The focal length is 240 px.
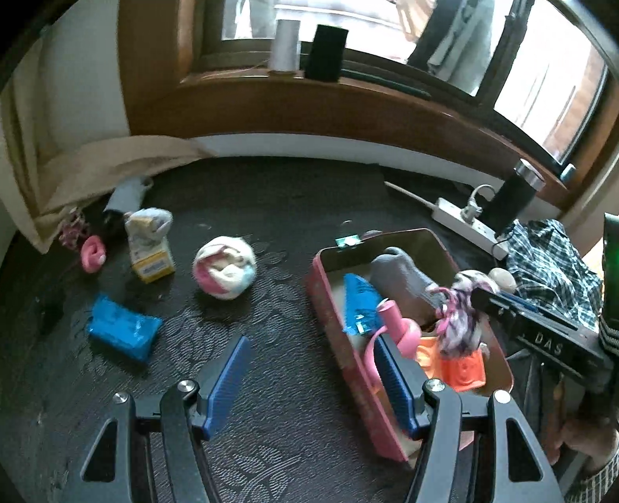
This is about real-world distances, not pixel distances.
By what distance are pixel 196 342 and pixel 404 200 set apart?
40.6 centimetres

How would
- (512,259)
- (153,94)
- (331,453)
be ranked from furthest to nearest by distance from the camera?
(512,259) → (153,94) → (331,453)

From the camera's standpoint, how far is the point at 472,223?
38.6 cm

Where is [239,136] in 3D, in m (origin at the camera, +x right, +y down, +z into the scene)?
(-0.126, -0.214, 0.398)

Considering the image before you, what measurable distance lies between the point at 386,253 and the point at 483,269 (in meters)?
0.260

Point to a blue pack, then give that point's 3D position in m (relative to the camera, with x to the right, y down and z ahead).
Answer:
[122,330], at (-0.198, 0.078, 0.190)

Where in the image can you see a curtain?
[91, 163]

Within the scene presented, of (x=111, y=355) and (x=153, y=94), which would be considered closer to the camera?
(x=111, y=355)

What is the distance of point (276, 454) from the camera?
0.166m

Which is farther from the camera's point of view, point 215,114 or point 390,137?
point 390,137

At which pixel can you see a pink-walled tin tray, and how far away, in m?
(327, 296), 0.218 m

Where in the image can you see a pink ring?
(92, 253)

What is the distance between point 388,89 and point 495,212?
0.324m

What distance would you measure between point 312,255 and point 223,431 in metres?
0.231

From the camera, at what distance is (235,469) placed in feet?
0.488

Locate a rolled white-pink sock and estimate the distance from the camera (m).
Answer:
(224,267), 0.239 m

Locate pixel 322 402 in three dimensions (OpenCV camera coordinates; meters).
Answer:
(0.013, 0.148, 0.205)

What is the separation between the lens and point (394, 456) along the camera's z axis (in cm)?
14.3

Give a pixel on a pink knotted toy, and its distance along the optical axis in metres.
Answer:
[401,332], 0.176 metres

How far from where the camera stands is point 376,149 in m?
0.462

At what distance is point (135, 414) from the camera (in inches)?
2.14

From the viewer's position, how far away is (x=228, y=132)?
0.386m

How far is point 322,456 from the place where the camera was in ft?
0.556
